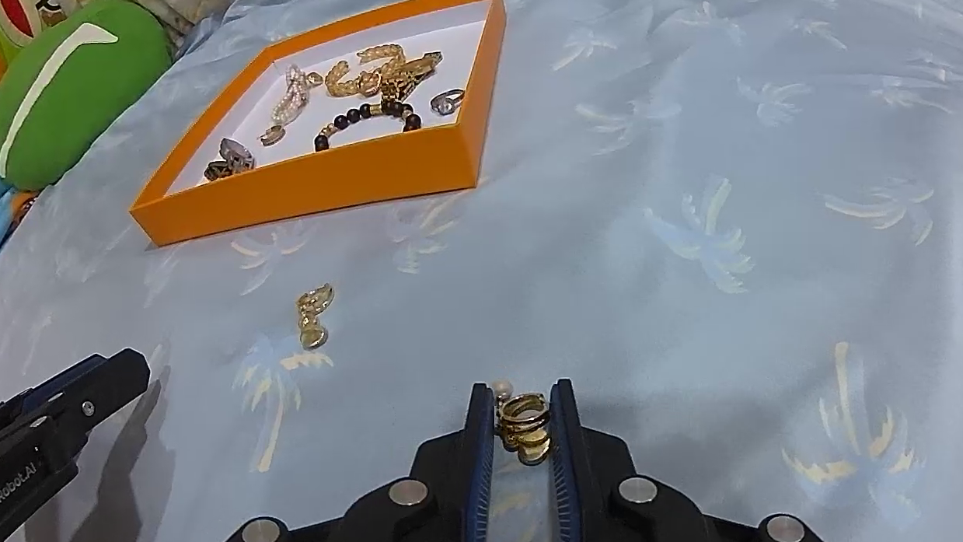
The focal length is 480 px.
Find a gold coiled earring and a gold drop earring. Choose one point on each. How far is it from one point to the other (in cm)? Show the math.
Gold coiled earring: at (526, 424), depth ~ 12.2 cm
Gold drop earring: at (312, 316), depth ~ 16.4 cm
Gap in the image plane ~ 8.2 cm
Depth gap = 16.4 - 12.2 = 4.2 cm
Distance = sqrt(gap in the image plane**2 + depth gap**2) = sqrt(8.2**2 + 4.2**2) = 9.2 cm
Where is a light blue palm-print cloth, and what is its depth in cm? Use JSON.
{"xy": [754, 226], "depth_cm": 15.5}
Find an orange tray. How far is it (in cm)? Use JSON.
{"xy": [303, 207], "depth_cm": 20.5}
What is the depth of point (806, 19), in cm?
26.7
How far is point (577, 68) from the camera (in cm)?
24.8
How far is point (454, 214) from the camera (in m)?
0.187
